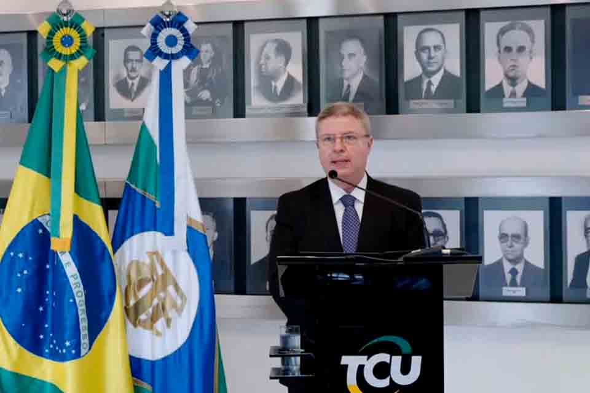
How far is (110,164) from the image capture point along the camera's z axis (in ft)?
20.6

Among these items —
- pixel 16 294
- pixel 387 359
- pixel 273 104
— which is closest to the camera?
pixel 387 359

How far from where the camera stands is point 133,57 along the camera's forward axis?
243 inches

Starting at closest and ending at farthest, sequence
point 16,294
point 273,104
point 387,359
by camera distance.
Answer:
point 387,359, point 16,294, point 273,104

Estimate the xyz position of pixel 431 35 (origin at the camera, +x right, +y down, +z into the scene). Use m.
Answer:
(0.51, -0.61, 5.73)

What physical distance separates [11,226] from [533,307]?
1.90 m

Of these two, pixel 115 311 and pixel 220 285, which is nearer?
pixel 115 311

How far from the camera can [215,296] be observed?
605 centimetres

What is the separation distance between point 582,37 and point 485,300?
1.04m

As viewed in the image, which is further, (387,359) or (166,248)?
(166,248)

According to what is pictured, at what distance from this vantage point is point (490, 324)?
561 centimetres

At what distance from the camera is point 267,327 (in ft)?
19.9

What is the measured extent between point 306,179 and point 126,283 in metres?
0.97

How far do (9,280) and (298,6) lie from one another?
1669 millimetres

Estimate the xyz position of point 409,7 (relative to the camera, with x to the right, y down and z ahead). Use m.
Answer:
(0.43, -0.71, 5.72)

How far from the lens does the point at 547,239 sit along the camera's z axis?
5.60 m

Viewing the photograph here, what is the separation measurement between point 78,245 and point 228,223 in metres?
1.10

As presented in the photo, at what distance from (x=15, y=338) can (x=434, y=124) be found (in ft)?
5.81

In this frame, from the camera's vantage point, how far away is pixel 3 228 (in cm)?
505

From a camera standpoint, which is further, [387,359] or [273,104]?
[273,104]

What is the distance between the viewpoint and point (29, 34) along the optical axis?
20.7 ft

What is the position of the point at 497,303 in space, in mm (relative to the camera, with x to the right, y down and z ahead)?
(747, 393, 5613)

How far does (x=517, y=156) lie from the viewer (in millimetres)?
5715
